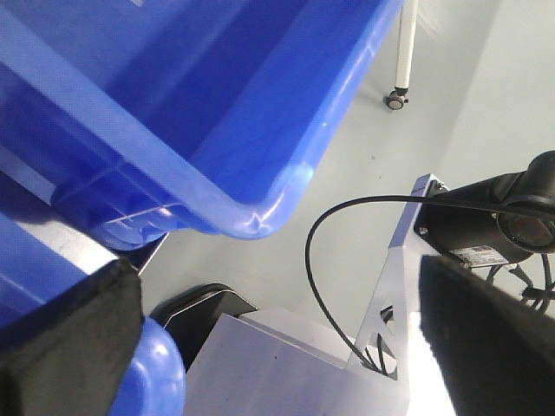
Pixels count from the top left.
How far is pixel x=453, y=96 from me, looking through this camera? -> Measured from the camera, pixel x=453, y=96 is 1.924 metres away.
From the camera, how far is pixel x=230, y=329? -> The estimated depth of pixel x=230, y=329 from the camera is 0.883 metres.
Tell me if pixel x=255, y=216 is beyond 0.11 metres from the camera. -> Yes
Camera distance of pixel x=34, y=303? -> Pixel x=34, y=303 appears at a camera distance of 0.132 metres.
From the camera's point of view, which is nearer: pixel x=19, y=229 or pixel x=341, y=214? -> Of pixel x=19, y=229 and pixel x=341, y=214, the camera is closer to pixel x=19, y=229.
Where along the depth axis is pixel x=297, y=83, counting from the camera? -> The camera is separated from pixel x=297, y=83 by 0.281 metres.
